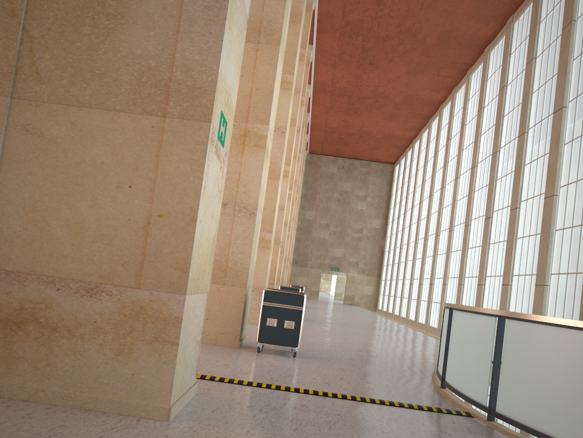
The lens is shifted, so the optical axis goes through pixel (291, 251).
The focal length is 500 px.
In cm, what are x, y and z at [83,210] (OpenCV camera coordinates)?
(-247, -49, 600)

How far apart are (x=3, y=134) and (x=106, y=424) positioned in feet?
12.0

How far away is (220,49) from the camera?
6067 millimetres

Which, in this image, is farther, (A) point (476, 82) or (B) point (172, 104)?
(A) point (476, 82)

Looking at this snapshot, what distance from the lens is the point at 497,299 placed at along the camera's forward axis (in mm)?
23942

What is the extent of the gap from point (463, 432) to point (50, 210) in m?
6.20

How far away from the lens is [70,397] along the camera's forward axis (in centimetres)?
581

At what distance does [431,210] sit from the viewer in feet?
129

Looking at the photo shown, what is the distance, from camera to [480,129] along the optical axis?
29690 mm

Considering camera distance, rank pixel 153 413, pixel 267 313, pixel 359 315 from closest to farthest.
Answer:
pixel 153 413 < pixel 267 313 < pixel 359 315

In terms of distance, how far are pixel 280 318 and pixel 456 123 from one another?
2848 centimetres

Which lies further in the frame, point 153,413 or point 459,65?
point 459,65

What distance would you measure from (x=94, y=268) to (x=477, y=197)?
26.6 meters

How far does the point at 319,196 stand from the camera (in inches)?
2374

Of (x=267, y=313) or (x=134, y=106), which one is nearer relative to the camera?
(x=134, y=106)

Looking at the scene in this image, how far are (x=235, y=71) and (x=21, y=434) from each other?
17.0ft

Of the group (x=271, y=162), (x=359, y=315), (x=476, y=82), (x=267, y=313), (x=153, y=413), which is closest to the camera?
(x=153, y=413)

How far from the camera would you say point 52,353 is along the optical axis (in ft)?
19.3

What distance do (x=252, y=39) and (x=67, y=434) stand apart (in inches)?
426

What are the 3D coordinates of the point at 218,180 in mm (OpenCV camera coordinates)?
(-1007, -983, 6933)

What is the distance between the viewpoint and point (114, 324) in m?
5.88

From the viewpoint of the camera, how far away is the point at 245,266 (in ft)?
41.0

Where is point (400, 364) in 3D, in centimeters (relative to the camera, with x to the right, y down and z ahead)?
(287, 296, 1328)
